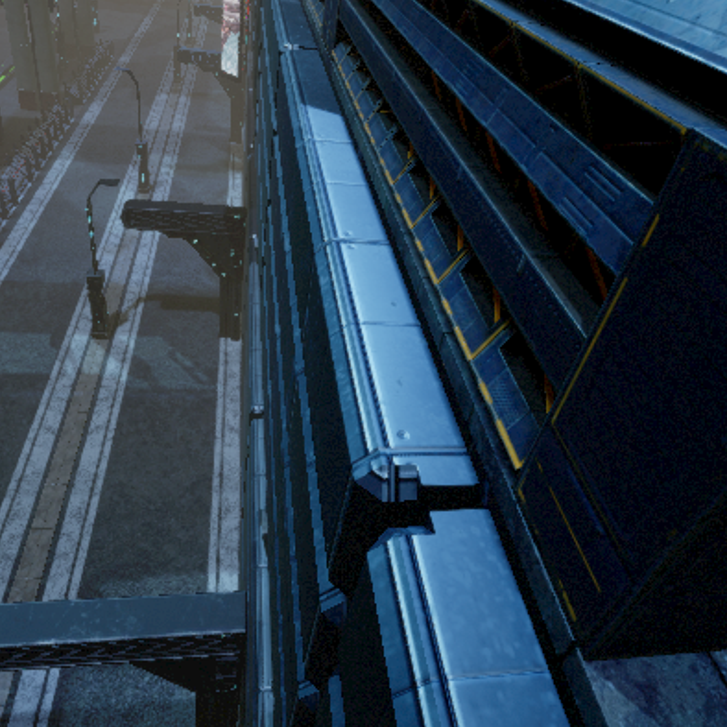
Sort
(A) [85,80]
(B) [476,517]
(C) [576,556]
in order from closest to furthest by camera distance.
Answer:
(C) [576,556]
(B) [476,517]
(A) [85,80]

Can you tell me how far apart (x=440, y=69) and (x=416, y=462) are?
1789 millimetres

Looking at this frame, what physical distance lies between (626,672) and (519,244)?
120 cm

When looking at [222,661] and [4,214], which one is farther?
[4,214]

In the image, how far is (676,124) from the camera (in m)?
1.21

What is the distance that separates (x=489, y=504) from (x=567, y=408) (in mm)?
583

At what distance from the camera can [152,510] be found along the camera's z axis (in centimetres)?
1524

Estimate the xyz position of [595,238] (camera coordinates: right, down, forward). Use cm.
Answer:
(60, -33, 153)

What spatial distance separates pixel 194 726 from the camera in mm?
12086

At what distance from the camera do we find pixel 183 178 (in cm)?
2905

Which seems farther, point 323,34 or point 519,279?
point 323,34

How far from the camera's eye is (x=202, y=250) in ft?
59.3

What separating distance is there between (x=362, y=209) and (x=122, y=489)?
1408cm

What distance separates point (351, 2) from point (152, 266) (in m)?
20.0

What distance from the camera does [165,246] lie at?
24.2 metres

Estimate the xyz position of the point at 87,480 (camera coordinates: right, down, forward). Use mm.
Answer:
(-7212, 2988, 15507)

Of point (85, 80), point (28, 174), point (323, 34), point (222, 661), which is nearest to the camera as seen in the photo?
point (323, 34)

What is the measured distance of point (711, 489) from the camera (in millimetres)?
1166

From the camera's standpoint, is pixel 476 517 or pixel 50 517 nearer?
pixel 476 517

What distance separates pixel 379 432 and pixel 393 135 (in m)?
2.13

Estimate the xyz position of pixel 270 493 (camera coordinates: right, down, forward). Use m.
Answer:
(-0.89, 1.20, 5.70)

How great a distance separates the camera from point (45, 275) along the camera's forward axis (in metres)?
21.4

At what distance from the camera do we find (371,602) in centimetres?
190
